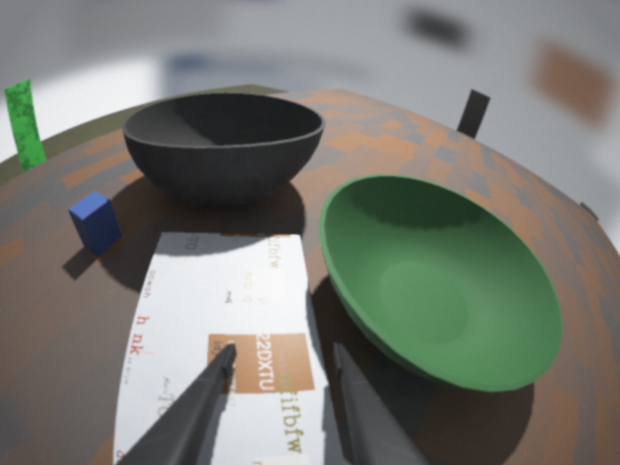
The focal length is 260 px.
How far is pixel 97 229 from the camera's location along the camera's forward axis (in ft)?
0.467

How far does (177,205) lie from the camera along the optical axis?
209 millimetres

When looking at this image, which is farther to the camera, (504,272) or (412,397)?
(504,272)

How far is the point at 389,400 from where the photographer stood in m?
0.114

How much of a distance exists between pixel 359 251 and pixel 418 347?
0.252ft

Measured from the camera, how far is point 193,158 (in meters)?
0.139

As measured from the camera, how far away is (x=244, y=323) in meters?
0.115

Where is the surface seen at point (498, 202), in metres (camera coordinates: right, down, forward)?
(0.307, -0.050, 0.348)

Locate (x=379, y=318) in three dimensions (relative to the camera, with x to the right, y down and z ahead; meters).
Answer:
(0.042, 0.052, 0.149)

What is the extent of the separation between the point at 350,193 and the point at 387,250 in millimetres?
57

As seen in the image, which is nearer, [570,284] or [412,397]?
[412,397]

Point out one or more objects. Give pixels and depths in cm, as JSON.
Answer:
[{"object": "bowl", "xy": [440, 283], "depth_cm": 18.2}, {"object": "box", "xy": [269, 371], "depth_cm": 9.9}, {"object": "block", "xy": [95, 223], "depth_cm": 13.9}]

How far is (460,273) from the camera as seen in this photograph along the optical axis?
0.623ft

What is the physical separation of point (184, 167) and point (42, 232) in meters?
0.173

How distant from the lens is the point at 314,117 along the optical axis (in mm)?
233

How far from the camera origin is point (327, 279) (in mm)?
175

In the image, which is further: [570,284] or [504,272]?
[570,284]

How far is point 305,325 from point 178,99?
0.854 feet
